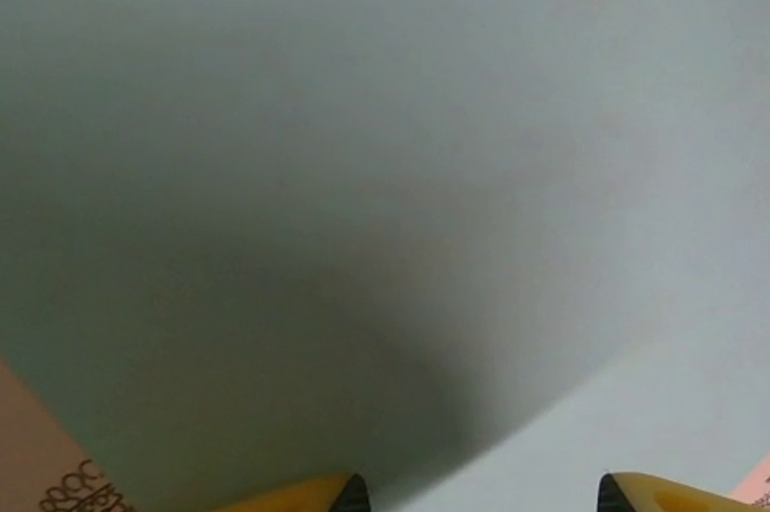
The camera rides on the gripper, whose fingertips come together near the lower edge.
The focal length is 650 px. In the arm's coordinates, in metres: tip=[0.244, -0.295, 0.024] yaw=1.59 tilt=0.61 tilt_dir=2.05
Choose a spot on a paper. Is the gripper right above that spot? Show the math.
Paper: pixel (22, 504)
Where the gripper would land: (448, 473)
Error right in the picture ≈ -0.054 m
Error up in the picture ≈ 0.012 m (measured in the arm's xy plane; from this camera angle, the point appears below the landing spot)
Picture right, in the arm's axes = (cos(yaw), sin(yaw)) = (cos(1.59), sin(1.59)) = (-0.019, 1.000)
Picture up, in the arm's axes = (-sin(yaw), cos(yaw)) = (-1.000, -0.019)
Move = error right · picture right + error up · picture up = -0.054 · (-0.019, 1.000) + 0.012 · (-1.000, -0.019) = (-0.011, -0.054) m
New position = tip + move = (0.244, -0.295) + (-0.011, -0.054) = (0.233, -0.349) m
Length of the move = √((-0.011)² + (-0.054)²) = 0.055 m
Lined up (within 0.02 m)? 0.055 ≥ 0.02, so no
